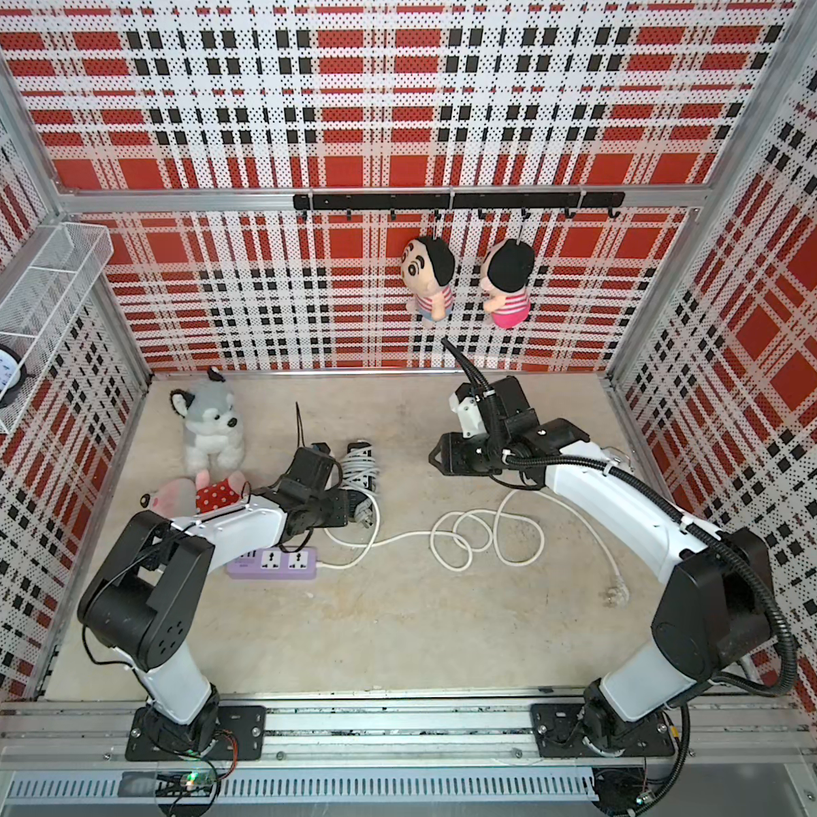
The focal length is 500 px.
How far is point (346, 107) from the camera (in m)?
0.82
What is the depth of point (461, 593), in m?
0.90
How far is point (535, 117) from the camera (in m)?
0.83
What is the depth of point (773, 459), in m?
0.81
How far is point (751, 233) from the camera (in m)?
0.85
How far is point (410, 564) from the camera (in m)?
0.93
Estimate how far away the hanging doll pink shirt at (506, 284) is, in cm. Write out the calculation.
Physical size ≈ 17.7 cm
Endpoints: (502, 329), (509, 238)
Apparent size = √((509 - 502)² + (329 - 238)²) = 91 px
Depth = focal length × physical size / apparent size = 500 × 17.7 / 91 = 97.3 cm
